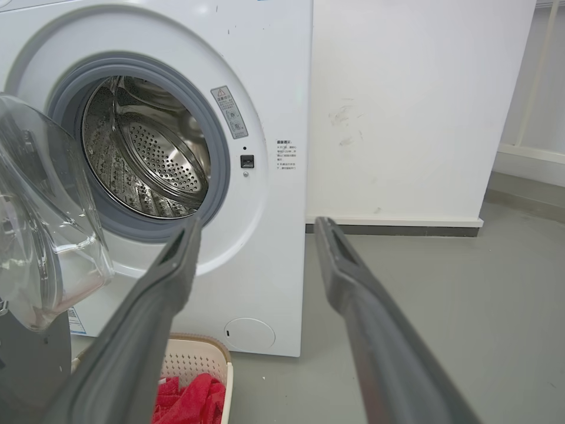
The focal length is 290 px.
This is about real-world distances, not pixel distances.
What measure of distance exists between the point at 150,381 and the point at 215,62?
435mm

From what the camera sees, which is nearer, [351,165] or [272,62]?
[272,62]

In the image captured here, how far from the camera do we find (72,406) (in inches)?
1.95

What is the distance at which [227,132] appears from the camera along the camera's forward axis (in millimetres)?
460

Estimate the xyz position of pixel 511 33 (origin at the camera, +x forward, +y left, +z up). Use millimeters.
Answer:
(885, -671, 522)

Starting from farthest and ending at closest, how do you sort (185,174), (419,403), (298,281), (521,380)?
1. (185,174)
2. (521,380)
3. (298,281)
4. (419,403)

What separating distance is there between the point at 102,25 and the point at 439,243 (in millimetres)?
1200

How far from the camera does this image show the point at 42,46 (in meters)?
0.410

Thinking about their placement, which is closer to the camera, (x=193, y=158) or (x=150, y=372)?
(x=150, y=372)

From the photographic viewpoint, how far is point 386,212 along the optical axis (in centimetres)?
114.5

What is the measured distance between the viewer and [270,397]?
618 millimetres

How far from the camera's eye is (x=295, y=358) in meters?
0.705

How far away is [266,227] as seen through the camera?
514 mm

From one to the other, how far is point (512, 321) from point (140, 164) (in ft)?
3.765

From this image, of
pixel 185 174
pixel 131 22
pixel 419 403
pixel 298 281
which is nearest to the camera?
pixel 419 403

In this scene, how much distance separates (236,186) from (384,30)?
73.9cm

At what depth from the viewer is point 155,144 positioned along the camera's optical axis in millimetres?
857

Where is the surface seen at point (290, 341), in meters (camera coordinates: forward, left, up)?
(0.648, -0.015, -0.285)

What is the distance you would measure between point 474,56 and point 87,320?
51.61 inches

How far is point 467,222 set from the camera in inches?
45.30

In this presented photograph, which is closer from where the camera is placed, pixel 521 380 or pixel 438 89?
pixel 521 380

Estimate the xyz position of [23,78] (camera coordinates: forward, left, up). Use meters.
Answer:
(0.435, 0.434, 0.226)

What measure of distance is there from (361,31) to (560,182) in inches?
49.85
